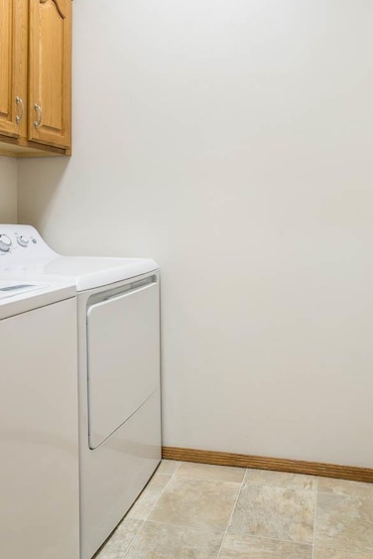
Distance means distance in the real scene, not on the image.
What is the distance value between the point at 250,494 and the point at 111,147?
5.30 feet

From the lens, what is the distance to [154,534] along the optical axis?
70.4 inches

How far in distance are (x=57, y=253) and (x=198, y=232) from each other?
2.35 ft

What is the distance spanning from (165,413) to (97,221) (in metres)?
0.95

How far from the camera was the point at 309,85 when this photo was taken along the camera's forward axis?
6.21 feet

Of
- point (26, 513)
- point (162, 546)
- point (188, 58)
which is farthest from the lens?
point (188, 58)

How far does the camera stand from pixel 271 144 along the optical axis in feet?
6.48

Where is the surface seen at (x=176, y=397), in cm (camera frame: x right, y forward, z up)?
(-4, 227, -53)

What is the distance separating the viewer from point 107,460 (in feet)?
5.73

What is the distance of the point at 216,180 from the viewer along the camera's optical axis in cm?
207

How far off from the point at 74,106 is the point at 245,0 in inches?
37.4

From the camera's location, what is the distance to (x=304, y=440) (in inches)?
83.1

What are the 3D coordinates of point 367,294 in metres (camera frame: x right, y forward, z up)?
(0.77, 1.95, -0.06)

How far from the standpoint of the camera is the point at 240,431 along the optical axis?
7.20ft

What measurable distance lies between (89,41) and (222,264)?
1.25 metres

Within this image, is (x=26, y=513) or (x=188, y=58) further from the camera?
(x=188, y=58)

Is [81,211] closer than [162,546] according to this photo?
No

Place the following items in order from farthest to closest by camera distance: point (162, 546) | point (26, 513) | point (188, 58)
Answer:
point (188, 58) → point (162, 546) → point (26, 513)

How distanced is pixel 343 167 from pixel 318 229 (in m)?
0.29

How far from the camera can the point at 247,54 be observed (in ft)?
6.40

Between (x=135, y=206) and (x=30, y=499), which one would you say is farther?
(x=135, y=206)

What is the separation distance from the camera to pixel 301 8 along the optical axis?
1.86m

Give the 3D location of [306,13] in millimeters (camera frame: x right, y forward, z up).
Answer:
(514, 1856, 1152)
